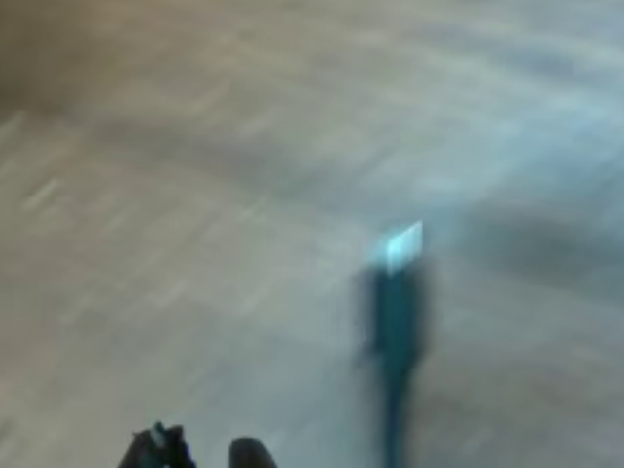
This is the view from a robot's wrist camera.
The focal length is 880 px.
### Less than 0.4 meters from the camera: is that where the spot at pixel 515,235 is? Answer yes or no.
Yes

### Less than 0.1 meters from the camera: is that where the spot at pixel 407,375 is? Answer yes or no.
No

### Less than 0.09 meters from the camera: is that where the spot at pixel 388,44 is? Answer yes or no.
No

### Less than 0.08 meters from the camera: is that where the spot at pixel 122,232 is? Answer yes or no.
No

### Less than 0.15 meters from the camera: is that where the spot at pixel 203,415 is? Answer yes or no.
No

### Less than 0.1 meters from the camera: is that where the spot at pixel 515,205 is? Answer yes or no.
No

